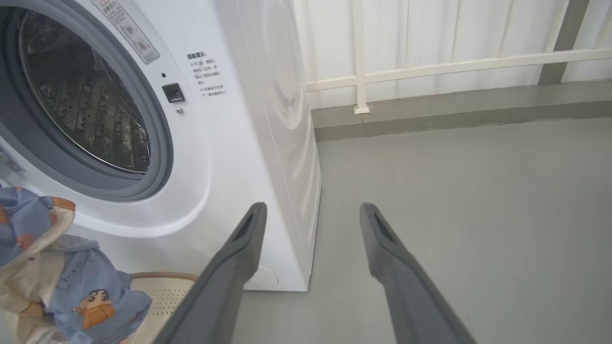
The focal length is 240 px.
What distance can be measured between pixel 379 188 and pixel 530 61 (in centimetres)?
81.1

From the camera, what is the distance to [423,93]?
1055mm

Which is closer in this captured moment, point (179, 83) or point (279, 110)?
point (179, 83)

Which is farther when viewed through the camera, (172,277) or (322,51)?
(322,51)

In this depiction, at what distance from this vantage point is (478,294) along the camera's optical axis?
1.438ft

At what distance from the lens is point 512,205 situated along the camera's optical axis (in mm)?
583

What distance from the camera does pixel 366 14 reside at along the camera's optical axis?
2.831 ft

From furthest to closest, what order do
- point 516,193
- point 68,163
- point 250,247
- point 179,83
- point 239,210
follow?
point 516,193, point 68,163, point 239,210, point 179,83, point 250,247

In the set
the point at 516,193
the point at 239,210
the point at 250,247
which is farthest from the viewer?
the point at 516,193

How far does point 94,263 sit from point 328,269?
42.6 cm

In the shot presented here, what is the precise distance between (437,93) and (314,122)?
570 millimetres

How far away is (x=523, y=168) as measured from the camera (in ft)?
2.212

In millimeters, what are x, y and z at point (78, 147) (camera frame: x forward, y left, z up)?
(458, 460, 47)

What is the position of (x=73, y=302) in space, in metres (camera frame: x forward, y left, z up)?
(0.288, 0.303, -0.172)

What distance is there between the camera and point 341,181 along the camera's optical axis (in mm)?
788

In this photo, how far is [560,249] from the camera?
18.51 inches

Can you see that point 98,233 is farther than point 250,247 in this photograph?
Yes

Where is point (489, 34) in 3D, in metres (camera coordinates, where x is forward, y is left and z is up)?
(0.856, -0.685, 0.511)

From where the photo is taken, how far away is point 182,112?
0.995ft

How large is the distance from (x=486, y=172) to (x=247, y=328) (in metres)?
0.761

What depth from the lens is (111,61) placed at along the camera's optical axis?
27.2 cm

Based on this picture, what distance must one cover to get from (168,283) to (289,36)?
21.32 inches

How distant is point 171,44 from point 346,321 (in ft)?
1.695
